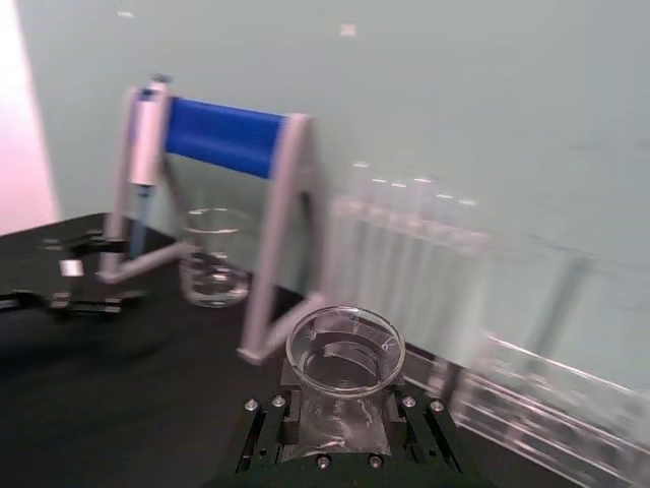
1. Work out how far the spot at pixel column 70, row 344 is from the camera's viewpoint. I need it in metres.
roughly 0.459 m
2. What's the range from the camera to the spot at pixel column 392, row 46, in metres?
roughly 0.416 m
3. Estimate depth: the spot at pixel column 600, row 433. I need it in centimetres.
roughly 38.4 cm
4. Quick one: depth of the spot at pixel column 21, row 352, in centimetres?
roughly 44.1 cm
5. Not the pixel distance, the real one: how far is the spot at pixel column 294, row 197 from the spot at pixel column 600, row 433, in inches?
roughly 15.0 in
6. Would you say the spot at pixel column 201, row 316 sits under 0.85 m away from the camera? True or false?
true
